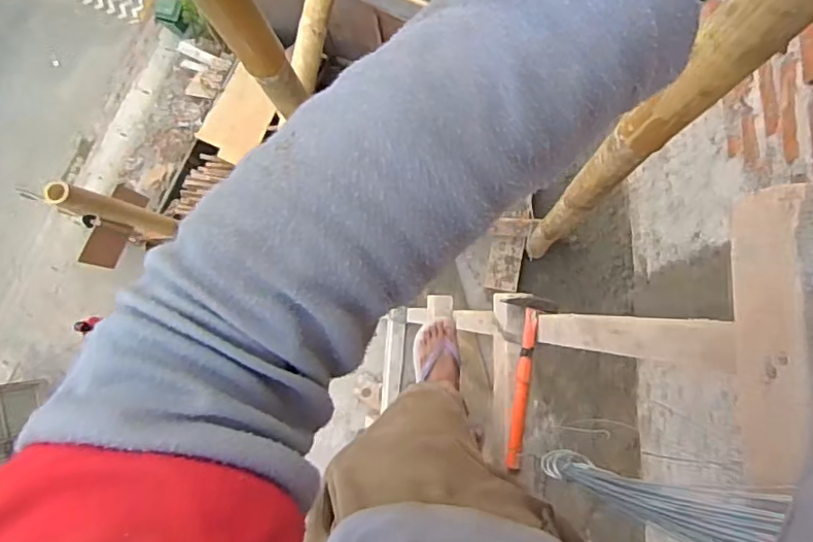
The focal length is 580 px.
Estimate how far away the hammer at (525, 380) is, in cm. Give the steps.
Edges: (519, 295), (518, 474)
Actual size parallel to the image plane: about 28.1 cm
Size in the image = sqrt((519 - 518)^2 + (474 - 295)^2) = 179 px
Depth = focal length * actual size / size in the image = 580 * 28.1 / 179 = 91.1 cm
